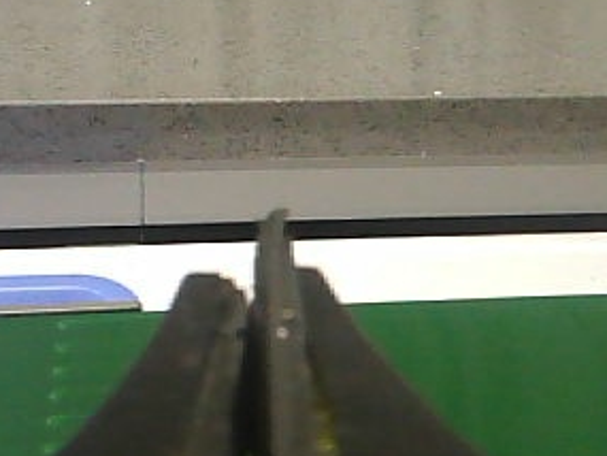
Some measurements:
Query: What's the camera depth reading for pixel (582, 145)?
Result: 640 millimetres
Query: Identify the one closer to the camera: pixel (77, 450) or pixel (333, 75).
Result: pixel (77, 450)
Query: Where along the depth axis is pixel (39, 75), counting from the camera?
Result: 609 millimetres
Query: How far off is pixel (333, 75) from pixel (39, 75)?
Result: 176 millimetres
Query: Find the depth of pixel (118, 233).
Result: 633 millimetres
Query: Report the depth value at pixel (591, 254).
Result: 648 millimetres
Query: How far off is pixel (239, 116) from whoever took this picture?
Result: 597 millimetres
